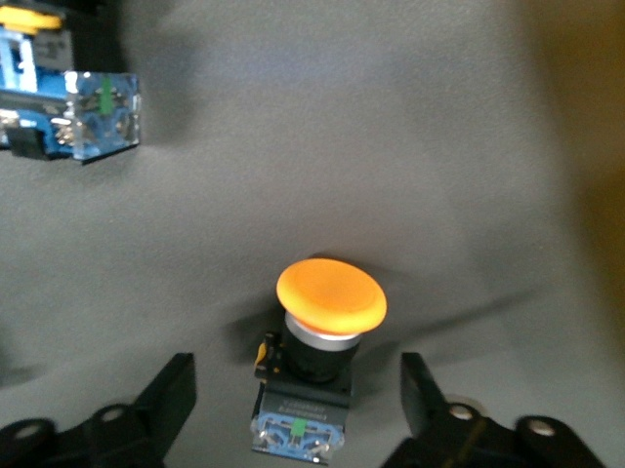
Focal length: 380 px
1. Please tell me the depth of the spot at pixel [582, 418] as seen from the camera. Use cm. Round it.
18 centimetres
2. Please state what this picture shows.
The picture shows an orange-topped push button with a black body and a blue contact block lying on a grey surface between two black gripper fingers.
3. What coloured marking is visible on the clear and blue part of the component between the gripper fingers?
There is a small green marking on it.
4. the depth at the yellow button at [317, 341], in cm? Round it.
13 centimetres
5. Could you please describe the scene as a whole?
A push-button component with a rounded orange cap lies on a plain grey surface, with a black gripper finger on either side of it. Another component with blue and transparent parts is partly visible in the upper left corner. A blurred brownish area runs along the right edge, and soft shadows fall across the surface.
6. ok so the spot at pixel [587, 316] and the spot at pixel [22, 119], which one is further away from the camera in this shot
the spot at pixel [587, 316]
